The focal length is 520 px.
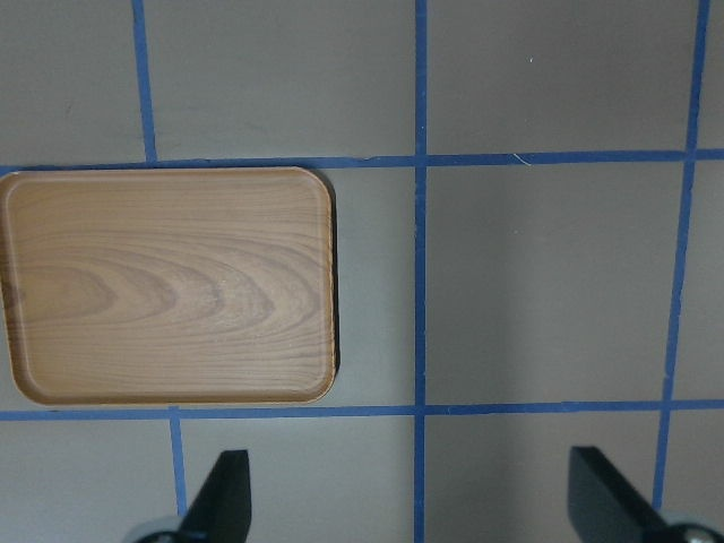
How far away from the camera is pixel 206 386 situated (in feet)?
1.676

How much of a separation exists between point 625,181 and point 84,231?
497 millimetres

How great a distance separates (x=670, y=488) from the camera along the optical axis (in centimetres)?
52.9

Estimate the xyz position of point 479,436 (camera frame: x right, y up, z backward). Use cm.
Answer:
(11.1, -16.5, -52.0)

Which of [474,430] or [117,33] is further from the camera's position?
[474,430]

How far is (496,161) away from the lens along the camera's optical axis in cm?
47.1

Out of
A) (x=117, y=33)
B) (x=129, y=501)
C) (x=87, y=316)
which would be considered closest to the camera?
(x=117, y=33)

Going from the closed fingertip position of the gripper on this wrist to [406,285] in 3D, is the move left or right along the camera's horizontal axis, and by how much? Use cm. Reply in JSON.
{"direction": "right", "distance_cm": 2.6}

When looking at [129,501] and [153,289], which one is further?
[129,501]

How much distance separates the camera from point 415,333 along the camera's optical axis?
1.642 ft

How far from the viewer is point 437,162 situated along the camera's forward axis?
1.547 ft

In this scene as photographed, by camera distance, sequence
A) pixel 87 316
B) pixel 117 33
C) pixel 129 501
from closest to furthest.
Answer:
pixel 117 33 < pixel 87 316 < pixel 129 501

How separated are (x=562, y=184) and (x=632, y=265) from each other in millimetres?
102

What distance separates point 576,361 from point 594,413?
58mm

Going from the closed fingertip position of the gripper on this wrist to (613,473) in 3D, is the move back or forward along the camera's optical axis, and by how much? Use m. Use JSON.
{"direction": "back", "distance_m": 0.031}

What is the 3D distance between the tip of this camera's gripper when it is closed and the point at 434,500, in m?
0.416

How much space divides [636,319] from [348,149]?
31.4 cm

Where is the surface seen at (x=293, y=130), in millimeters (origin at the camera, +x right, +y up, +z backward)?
(-65, 125, -467)

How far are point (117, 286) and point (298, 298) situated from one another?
17.1 cm

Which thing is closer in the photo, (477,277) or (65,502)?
(477,277)

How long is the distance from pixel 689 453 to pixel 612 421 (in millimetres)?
87

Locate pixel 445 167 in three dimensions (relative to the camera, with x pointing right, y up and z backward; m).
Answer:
(0.071, 0.093, -0.472)

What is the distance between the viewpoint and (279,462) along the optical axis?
526mm

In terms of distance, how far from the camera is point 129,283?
1.614 feet

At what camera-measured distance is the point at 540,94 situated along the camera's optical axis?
46.0cm

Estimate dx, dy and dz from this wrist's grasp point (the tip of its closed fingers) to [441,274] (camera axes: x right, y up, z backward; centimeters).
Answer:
(5.8, 5.5, -33.0)

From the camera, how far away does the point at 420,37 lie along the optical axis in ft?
1.484
